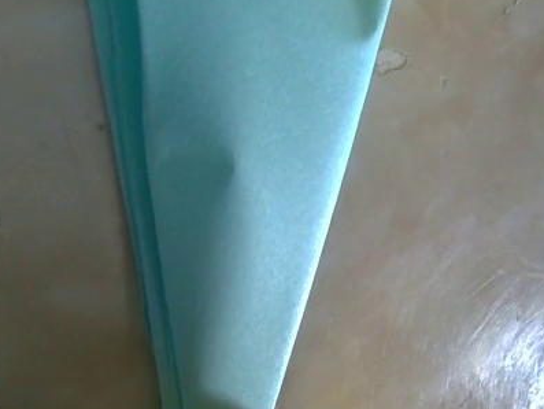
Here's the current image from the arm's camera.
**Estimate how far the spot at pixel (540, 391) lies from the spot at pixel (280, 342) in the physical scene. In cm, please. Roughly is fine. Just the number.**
10

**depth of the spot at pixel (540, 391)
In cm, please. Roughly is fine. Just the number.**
14

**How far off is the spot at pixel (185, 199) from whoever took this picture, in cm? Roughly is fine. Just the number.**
8

